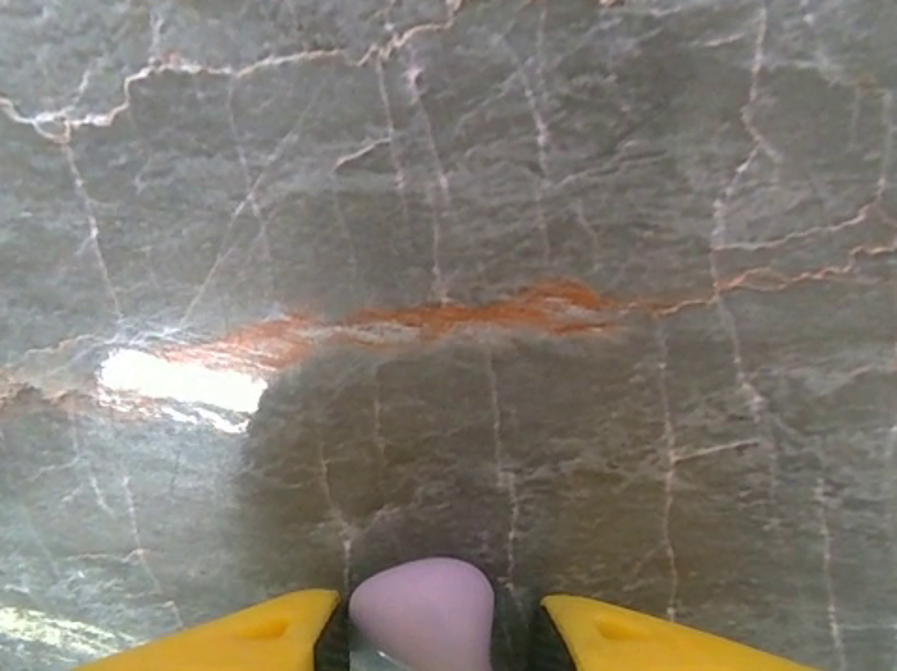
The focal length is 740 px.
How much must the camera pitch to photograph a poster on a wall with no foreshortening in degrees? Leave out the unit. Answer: 72
